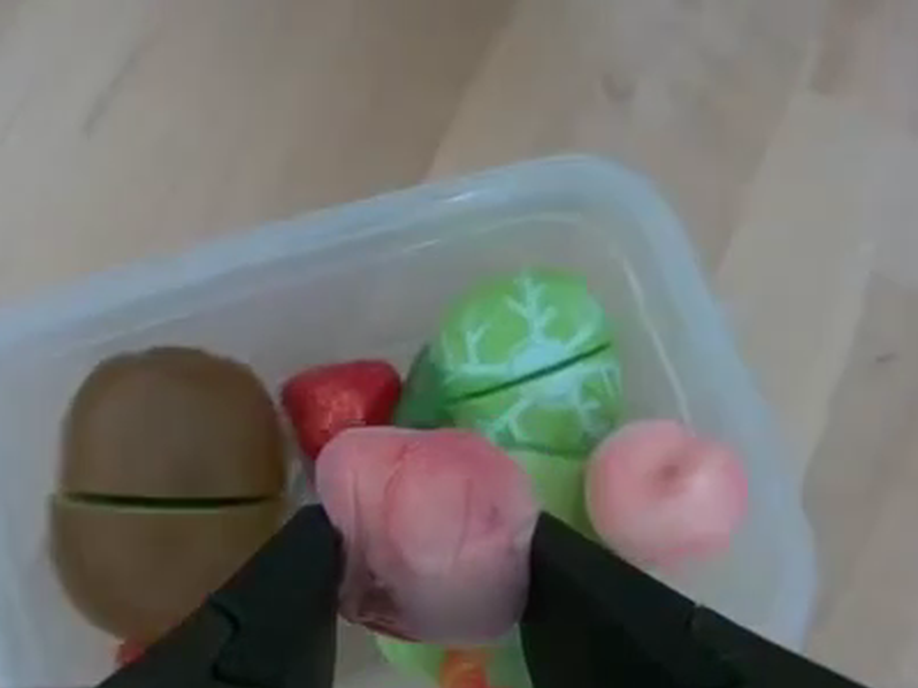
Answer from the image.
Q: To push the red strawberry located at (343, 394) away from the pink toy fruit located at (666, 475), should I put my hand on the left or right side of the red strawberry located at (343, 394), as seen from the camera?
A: right
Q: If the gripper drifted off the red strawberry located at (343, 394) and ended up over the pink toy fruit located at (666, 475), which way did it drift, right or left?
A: right
